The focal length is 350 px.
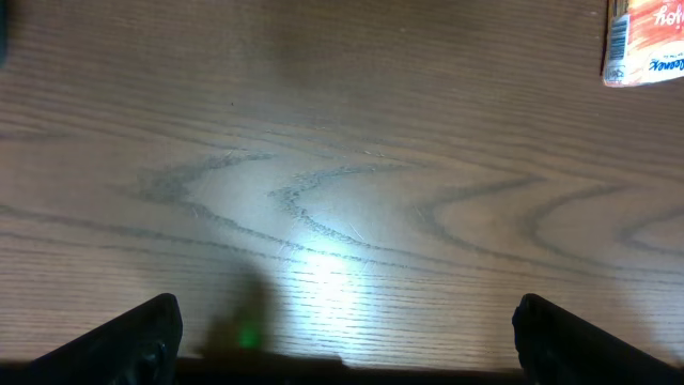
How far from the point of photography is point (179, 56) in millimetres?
237

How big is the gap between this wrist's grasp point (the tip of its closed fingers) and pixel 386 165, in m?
0.190

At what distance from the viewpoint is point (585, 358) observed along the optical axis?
2.54 inches

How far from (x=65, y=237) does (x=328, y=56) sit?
24.3 centimetres

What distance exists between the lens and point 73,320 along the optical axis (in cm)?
28.4

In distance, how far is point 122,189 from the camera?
25.8cm

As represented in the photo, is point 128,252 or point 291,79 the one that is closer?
point 291,79

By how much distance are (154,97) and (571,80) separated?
0.314 meters

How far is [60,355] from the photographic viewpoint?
0.065 metres

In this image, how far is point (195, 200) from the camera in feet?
0.874

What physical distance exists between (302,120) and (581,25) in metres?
0.222

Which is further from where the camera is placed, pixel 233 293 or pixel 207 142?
pixel 233 293

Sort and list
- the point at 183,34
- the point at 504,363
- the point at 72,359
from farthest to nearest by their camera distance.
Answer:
the point at 504,363
the point at 183,34
the point at 72,359

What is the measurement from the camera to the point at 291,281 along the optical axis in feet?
0.967

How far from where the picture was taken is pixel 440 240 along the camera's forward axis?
0.978 ft

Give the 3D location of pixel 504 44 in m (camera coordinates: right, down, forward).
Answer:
(0.120, -0.111, 0.257)

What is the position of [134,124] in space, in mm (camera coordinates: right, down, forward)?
(-150, -49, 246)

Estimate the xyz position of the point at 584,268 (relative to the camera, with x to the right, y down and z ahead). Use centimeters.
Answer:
(22.5, 7.1, 32.3)

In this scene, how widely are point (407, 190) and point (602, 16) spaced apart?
0.195 m

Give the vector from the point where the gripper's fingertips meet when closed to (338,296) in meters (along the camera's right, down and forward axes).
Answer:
(-0.004, 0.057, 0.208)

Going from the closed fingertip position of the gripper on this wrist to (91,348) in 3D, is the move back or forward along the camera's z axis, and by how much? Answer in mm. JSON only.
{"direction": "back", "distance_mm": 27}

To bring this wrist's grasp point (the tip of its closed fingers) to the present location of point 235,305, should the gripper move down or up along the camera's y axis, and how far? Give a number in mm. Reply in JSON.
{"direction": "down", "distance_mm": 62}

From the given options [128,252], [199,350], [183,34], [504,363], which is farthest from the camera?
[504,363]

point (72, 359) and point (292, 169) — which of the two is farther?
point (292, 169)

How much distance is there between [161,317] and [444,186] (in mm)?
237

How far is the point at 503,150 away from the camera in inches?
11.03

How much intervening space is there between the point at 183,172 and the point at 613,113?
0.346 meters
